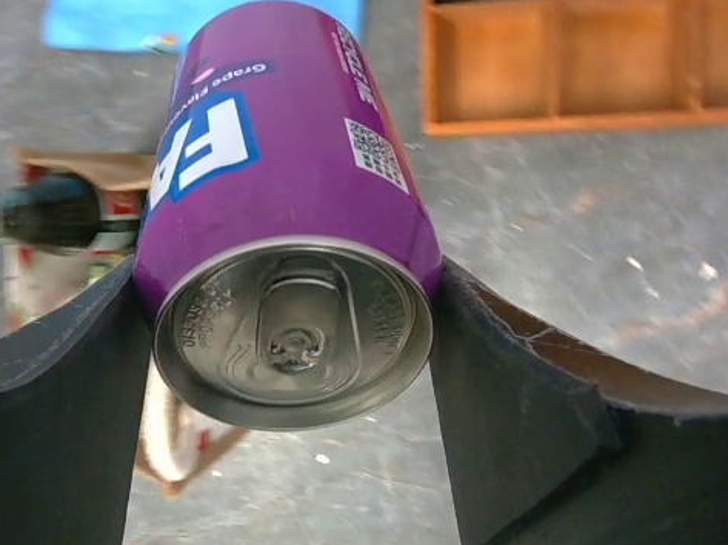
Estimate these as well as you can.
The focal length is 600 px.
the purple can width across = 0.058 metres
